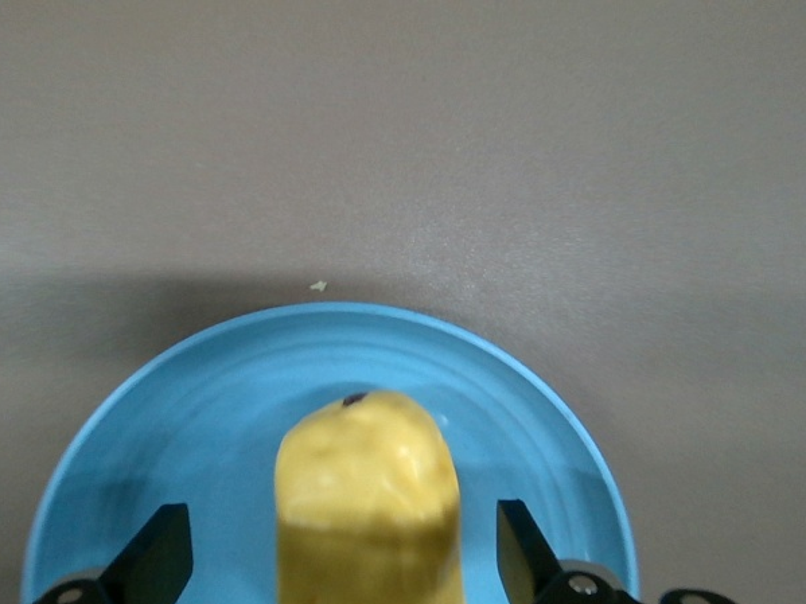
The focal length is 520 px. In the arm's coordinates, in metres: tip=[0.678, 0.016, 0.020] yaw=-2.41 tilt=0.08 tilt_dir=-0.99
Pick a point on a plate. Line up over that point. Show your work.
Plate: pixel (189, 431)
Spot straight below the gripper: (344, 514)
Offset right in the picture ≈ -0.054 m
Offset up in the picture ≈ 0.023 m
Picture right, in the arm's axes = (cos(yaw), sin(yaw)) = (cos(-2.41), sin(-2.41)) = (-0.744, -0.668)
Picture up, in the arm's axes = (-sin(yaw), cos(yaw)) = (0.668, -0.744)
Move = offset right × picture right + offset up × picture up = -0.054 × (-0.744, -0.668) + 0.023 × (0.668, -0.744) = (0.056, 0.019) m
New position = tip + move = (0.678, 0.016) + (0.056, 0.019) = (0.734, 0.035) m
Distance to move = √(0.056² + 0.019²) = 0.059 m
Lined up already (within 0.02 m)? 0.059 ≥ 0.02, so no
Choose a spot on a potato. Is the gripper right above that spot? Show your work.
Potato: pixel (368, 526)
Spot straight below the gripper: (344, 514)
Offset right in the picture ≈ 0.008 m
Offset up in the picture ≈ 0.003 m
Picture right, in the arm's axes = (cos(yaw), sin(yaw)) = (cos(-2.41), sin(-2.41)) = (-0.744, -0.668)
Picture up, in the arm's axes = (-sin(yaw), cos(yaw)) = (0.668, -0.744)
Move = offset right × picture right + offset up × picture up = 0.008 × (-0.744, -0.668) + 0.003 × (0.668, -0.744) = (-0.004, -0.008) m
New position = tip + move = (0.678, 0.016) + (-0.004, -0.008) = (0.674, 0.008) m
Distance to move = √((-0.004)² + (-0.008)²) = 0.009 m
Lined up (within 0.02 m)? 0.009 < 0.02, so yes
